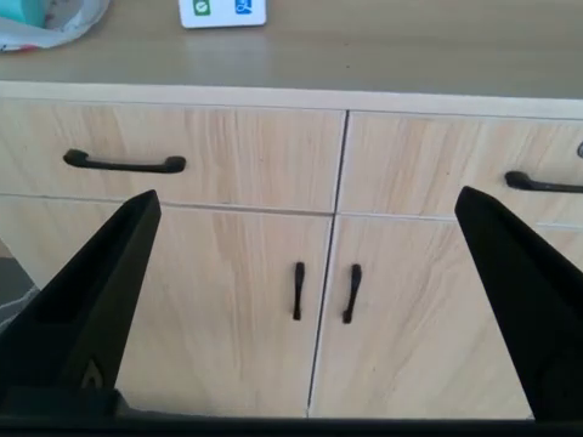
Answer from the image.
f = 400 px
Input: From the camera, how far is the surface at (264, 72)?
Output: Approx. 15.3 inches
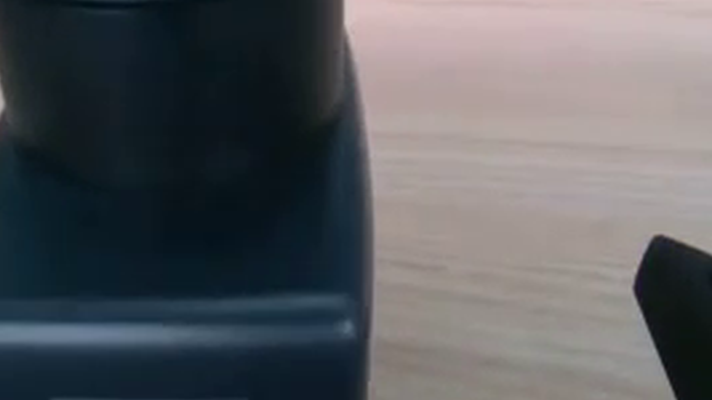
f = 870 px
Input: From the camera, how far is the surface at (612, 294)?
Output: Approx. 9.1 inches
